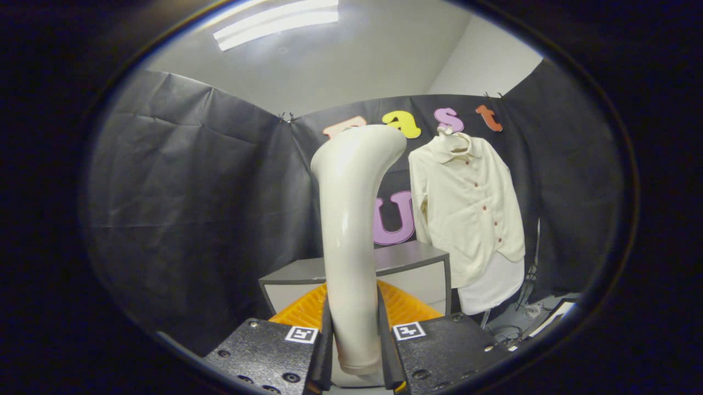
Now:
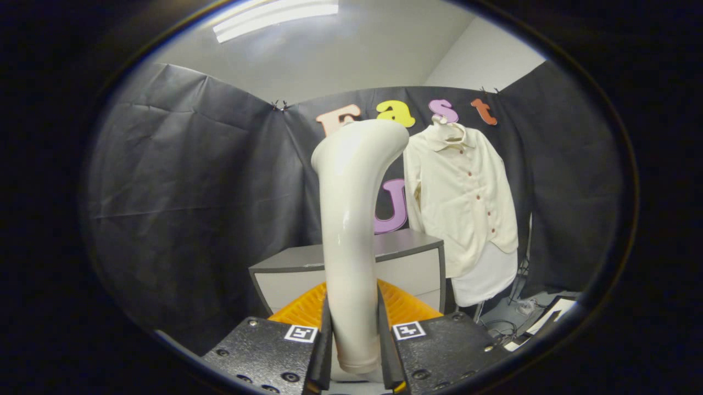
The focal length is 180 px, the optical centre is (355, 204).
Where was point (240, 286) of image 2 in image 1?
[249, 296]
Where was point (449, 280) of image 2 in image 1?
[455, 290]
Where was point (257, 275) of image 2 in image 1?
[266, 286]
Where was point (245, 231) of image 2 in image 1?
[255, 243]
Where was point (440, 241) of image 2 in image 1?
[446, 254]
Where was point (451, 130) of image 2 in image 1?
[456, 140]
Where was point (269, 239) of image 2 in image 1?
[278, 251]
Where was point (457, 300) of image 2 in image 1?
[464, 309]
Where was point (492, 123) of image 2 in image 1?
[497, 129]
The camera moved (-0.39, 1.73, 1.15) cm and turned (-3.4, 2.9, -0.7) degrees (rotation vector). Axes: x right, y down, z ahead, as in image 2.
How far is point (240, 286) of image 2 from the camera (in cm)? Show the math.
In image 1: (249, 296)
Lens distortion: too large to triangulate
Depth ~ 51.0 cm
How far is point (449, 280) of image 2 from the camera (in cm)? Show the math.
In image 1: (455, 290)
Lens distortion: too large to triangulate
Depth ~ 49.7 cm
